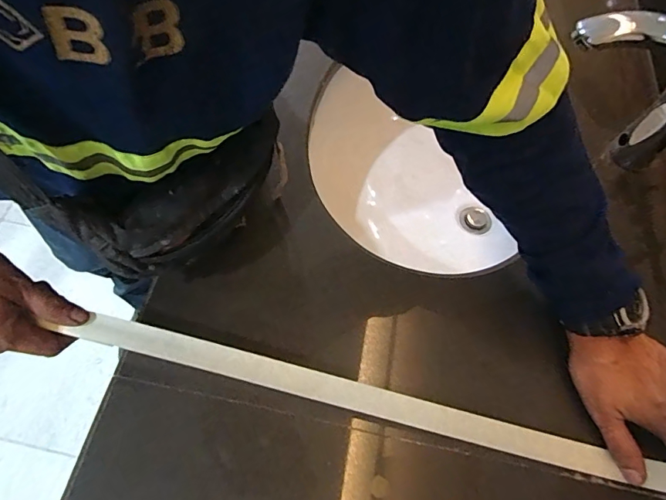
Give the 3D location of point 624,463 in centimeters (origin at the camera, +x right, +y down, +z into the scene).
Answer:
(25.5, 18.6, 38.5)

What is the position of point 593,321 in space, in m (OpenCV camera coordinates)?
(0.226, 0.062, 0.381)

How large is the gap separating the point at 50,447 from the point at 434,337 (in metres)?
1.090

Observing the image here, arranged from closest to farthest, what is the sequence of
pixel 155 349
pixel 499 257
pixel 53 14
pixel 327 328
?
pixel 53 14
pixel 155 349
pixel 327 328
pixel 499 257

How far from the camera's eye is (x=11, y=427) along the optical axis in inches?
43.53

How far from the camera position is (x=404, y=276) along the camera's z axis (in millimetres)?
579

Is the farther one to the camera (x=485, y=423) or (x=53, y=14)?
(x=485, y=423)

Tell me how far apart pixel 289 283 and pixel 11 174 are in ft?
0.882

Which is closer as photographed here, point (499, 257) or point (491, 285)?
point (491, 285)

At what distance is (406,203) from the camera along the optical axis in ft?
2.424

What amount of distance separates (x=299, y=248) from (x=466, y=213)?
382mm

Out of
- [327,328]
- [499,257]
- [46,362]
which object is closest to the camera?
[327,328]

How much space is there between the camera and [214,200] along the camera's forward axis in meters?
0.383

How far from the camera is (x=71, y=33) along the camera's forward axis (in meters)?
0.196

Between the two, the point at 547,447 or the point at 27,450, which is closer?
the point at 547,447

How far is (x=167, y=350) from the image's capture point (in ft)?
1.228

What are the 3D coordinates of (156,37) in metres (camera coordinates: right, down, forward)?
(-0.092, -0.110, 0.217)

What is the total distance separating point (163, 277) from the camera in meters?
0.442

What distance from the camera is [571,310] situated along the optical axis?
15.25 inches

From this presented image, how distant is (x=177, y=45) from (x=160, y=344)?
25.4 cm

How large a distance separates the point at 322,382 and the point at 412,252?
1.177ft

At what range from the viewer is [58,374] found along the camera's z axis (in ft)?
3.838

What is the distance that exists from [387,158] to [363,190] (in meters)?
0.084
